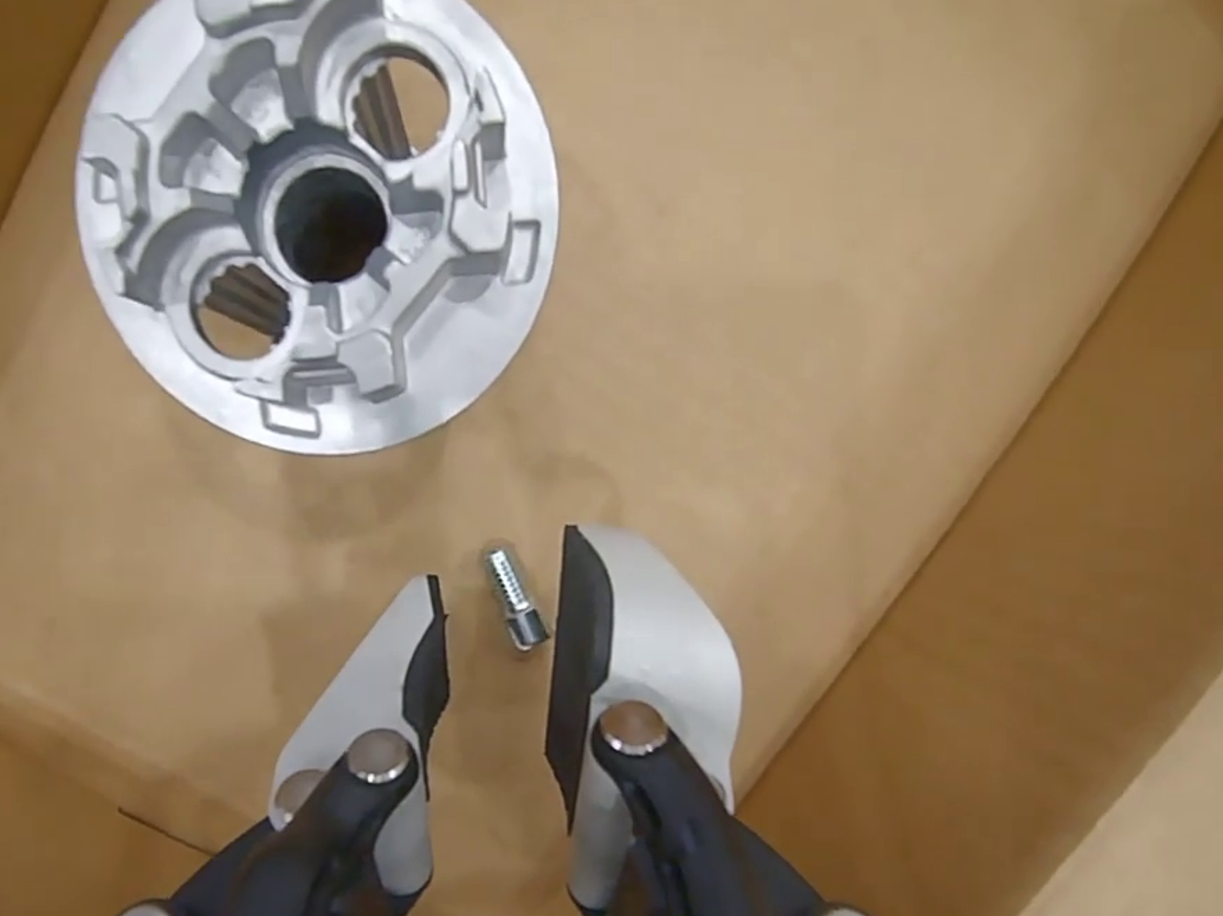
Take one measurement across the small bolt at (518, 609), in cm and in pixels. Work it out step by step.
Real span ≈ 2.3 cm
Edge pixels: (491, 547), (535, 647)
Span in the image = √((535 − 491)² + (647 − 547)²) = 109 px
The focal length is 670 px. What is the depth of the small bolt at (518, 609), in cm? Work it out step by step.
Distance from the camera = focal length × real span ÷ span in the image = 670 × 2.3 ÷ 109 = 14.1 cm
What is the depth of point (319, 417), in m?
0.085
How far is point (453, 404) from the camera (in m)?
0.085
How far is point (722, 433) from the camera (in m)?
0.140
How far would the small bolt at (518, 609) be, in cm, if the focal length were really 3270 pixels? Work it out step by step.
Distance from the camera = focal length × real span ÷ span in the image = 3270 × 2.3 ÷ 109 = 69.0 cm
